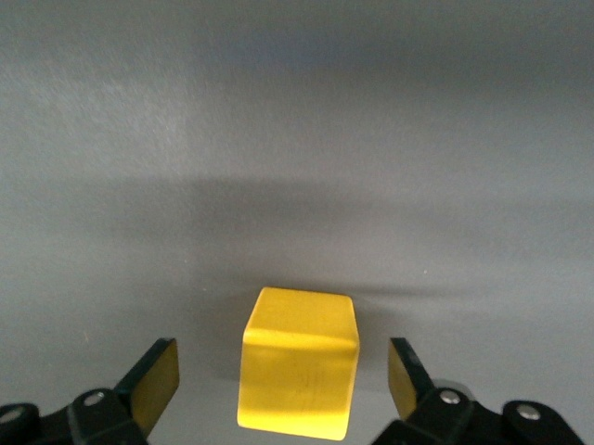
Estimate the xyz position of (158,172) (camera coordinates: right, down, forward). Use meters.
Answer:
(-0.075, -0.027, 0.189)

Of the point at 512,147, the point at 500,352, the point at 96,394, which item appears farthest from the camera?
the point at 500,352

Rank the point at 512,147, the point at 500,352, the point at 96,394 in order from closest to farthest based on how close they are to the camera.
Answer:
the point at 96,394 < the point at 512,147 < the point at 500,352

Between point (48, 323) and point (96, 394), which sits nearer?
point (96, 394)

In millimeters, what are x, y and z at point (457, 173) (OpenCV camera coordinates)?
(80, -26, 182)

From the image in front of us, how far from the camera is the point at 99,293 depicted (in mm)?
205

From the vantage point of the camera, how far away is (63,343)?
0.213 meters

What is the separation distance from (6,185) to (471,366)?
10.99 inches

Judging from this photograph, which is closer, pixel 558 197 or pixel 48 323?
pixel 558 197

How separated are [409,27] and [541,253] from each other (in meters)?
0.134

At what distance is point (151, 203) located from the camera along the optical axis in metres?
0.193

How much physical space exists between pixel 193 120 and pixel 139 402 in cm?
13.0

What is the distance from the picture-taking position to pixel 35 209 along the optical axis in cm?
19.7

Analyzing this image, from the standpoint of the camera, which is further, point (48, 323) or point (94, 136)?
point (48, 323)

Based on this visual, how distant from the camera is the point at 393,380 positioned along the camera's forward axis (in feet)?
0.462

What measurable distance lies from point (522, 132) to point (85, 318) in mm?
259

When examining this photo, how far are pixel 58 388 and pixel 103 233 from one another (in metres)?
0.107

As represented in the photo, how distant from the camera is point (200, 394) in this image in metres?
0.216

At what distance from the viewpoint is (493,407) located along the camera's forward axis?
0.681 ft

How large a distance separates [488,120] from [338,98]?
0.075 m

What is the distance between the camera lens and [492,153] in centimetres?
17.9

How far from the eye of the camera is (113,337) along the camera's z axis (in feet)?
0.691

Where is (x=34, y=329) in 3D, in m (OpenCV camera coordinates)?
(-0.158, 0.063, 0.212)
